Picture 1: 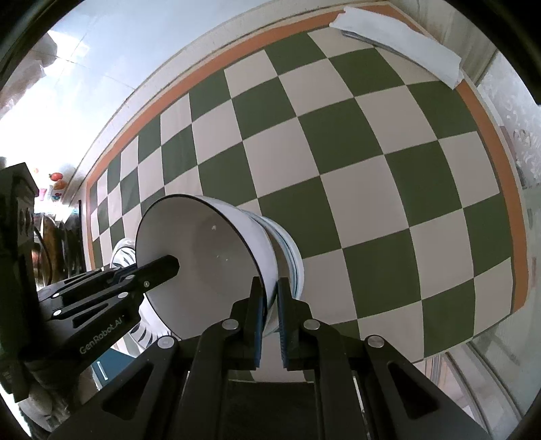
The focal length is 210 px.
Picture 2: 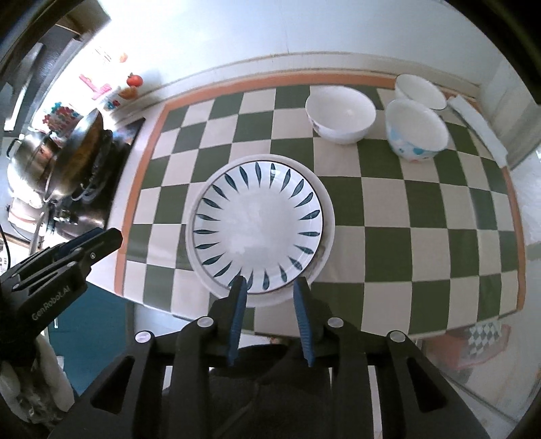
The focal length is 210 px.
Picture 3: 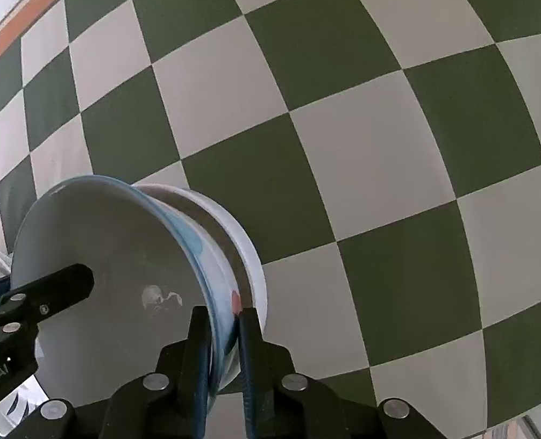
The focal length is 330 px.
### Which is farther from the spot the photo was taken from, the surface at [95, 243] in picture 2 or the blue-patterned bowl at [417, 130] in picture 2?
The blue-patterned bowl at [417, 130] in picture 2

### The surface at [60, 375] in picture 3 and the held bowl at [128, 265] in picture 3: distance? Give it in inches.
~2.6 in

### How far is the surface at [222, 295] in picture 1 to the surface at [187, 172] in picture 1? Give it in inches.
~8.0 in

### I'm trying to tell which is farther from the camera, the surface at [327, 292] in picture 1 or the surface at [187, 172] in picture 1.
The surface at [187, 172] in picture 1

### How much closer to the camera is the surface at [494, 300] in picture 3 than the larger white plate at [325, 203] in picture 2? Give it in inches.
3.4 in

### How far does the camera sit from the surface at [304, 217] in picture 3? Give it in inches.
~7.5 in

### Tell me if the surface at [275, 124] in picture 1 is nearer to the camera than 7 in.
No

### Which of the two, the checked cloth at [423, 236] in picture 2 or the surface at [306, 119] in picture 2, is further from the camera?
The surface at [306, 119] in picture 2

